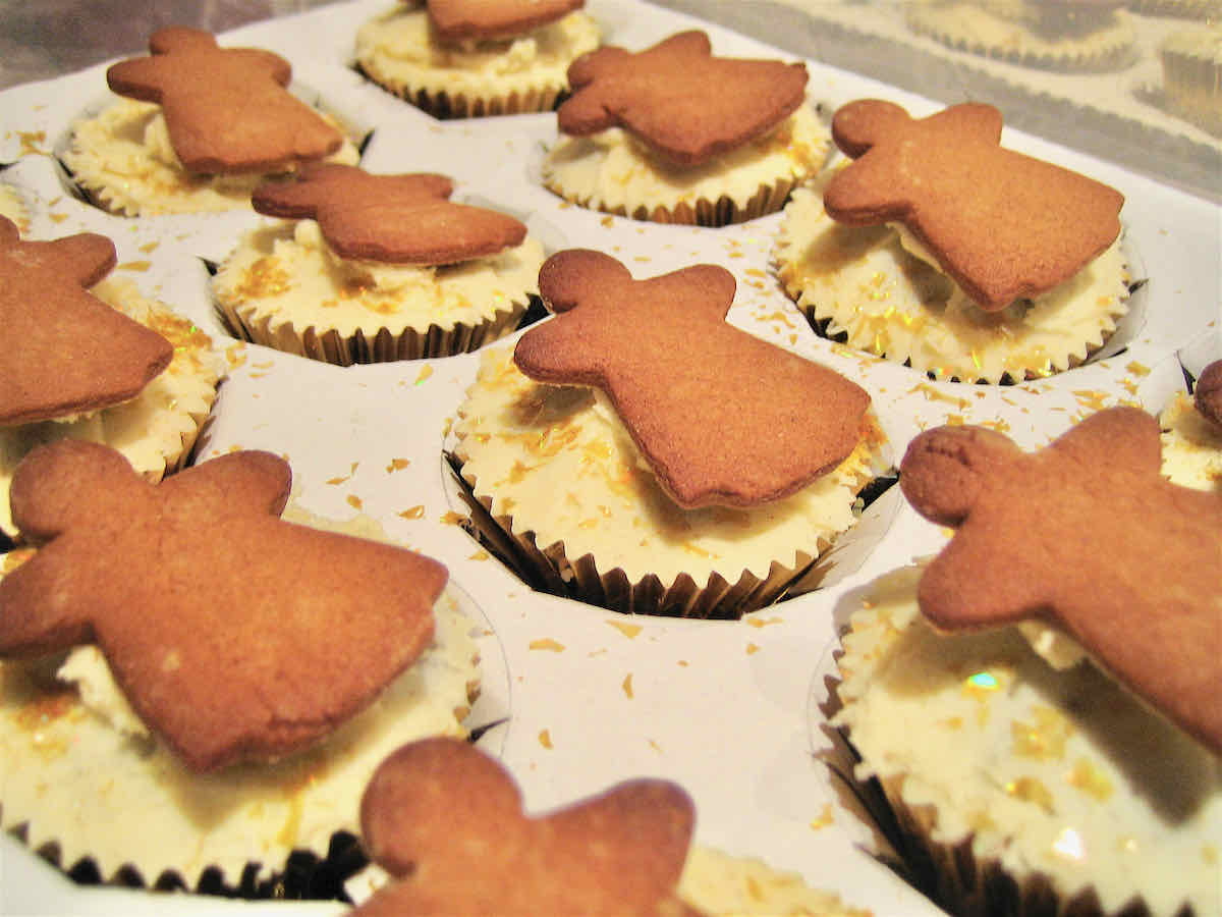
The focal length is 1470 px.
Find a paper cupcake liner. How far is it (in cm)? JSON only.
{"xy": [371, 338], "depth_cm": 29.2}
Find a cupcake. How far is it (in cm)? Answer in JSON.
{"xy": [659, 447], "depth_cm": 23.4}
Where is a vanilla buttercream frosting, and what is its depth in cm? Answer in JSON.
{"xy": [618, 490], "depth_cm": 24.9}
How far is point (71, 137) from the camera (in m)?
0.348
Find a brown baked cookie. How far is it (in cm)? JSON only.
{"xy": [691, 379], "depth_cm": 24.3}
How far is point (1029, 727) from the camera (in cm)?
20.7
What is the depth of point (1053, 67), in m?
0.356
